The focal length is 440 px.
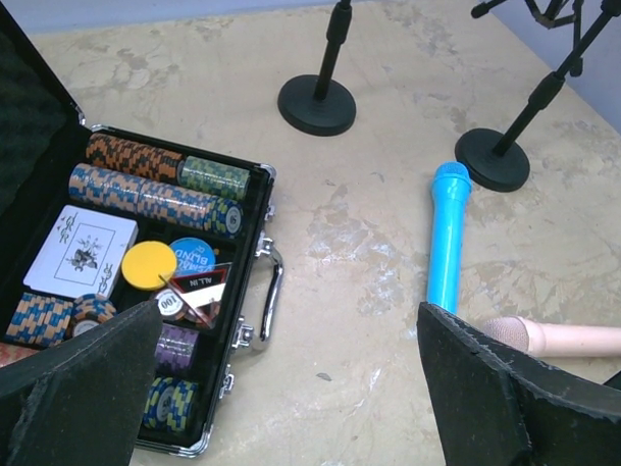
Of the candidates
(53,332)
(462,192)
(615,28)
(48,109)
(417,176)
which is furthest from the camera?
(615,28)

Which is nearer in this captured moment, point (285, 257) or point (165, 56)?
point (285, 257)

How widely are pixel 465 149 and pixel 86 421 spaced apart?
0.603m

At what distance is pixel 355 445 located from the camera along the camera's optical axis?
1.270ft

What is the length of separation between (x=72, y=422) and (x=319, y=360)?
347 millimetres

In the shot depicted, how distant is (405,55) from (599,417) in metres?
0.758

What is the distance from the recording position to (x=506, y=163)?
613mm

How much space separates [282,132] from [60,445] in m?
0.524

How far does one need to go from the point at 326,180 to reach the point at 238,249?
16.3cm

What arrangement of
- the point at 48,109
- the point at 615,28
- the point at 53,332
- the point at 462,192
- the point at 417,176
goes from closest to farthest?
the point at 53,332
the point at 48,109
the point at 462,192
the point at 417,176
the point at 615,28

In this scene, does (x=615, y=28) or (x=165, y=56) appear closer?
(x=165, y=56)

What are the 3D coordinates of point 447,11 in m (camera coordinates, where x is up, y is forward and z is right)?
(0.429, 0.847, 0.265)

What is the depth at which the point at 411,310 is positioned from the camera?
473mm

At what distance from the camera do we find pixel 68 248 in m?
0.400

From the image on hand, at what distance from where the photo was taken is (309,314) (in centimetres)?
44.6

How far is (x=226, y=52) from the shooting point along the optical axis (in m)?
0.643

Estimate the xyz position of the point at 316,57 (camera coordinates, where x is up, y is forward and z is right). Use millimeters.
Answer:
(272, 681, 9)

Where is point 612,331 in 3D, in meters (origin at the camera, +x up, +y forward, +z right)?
(-0.110, 0.477, 0.334)

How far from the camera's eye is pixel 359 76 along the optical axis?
677mm

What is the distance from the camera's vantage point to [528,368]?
0.088m

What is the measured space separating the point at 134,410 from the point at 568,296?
546 millimetres

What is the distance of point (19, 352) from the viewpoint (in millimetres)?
334

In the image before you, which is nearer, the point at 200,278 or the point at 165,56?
the point at 200,278
